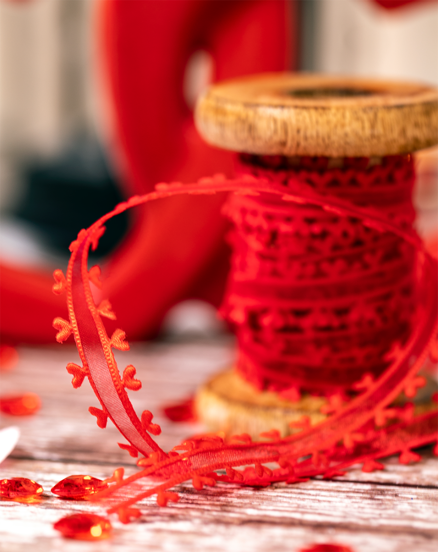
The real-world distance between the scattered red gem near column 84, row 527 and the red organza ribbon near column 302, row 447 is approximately 5cm.
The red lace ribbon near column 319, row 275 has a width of 4cm.
